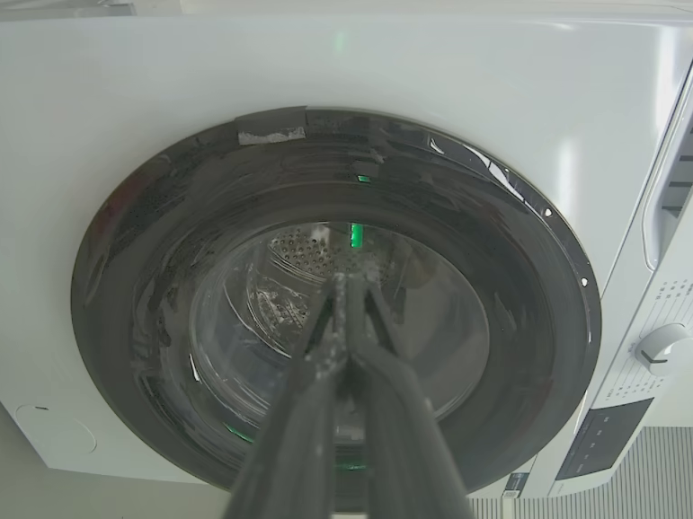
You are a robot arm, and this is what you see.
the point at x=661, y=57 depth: 0.28 m
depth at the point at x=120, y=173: 0.36 m
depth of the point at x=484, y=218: 0.33 m
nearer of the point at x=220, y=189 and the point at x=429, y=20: the point at x=429, y=20
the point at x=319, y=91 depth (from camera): 0.31 m
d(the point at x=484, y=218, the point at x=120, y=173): 0.29 m
